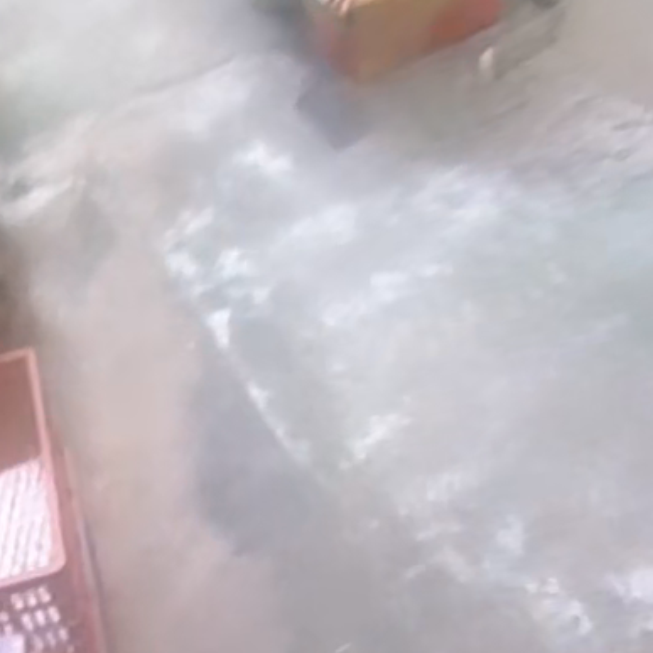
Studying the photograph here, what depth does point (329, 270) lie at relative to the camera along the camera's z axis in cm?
249.9

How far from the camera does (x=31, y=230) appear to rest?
273.7 centimetres

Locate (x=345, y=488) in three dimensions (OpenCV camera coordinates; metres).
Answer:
(0.037, 0.323, 1.923)

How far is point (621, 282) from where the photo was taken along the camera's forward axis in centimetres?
244.6

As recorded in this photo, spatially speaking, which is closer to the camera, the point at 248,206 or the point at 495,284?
the point at 495,284

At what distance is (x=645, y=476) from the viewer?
195.4 centimetres

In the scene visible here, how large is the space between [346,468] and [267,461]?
16.5 cm

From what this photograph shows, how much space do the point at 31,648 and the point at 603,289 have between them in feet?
5.45

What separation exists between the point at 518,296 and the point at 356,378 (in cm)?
50.1

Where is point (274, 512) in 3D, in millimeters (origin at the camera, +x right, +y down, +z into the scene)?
(-102, 364, 1874)

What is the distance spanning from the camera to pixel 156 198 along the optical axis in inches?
111.00

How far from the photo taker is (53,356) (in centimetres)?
225.0

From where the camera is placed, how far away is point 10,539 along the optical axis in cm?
153.3

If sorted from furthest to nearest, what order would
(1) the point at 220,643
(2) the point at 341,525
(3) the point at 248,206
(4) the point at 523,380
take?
(3) the point at 248,206
(4) the point at 523,380
(2) the point at 341,525
(1) the point at 220,643

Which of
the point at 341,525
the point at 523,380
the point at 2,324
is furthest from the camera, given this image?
the point at 2,324

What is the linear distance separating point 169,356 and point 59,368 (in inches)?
10.14

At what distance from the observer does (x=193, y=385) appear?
216.2cm

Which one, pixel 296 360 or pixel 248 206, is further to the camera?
pixel 248 206

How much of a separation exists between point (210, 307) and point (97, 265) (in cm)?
38.4

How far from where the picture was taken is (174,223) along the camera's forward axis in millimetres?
2702

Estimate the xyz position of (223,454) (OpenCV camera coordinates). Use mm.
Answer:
(-216, 269, 2012)

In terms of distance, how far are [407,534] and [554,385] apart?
0.55 m

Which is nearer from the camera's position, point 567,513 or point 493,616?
point 493,616
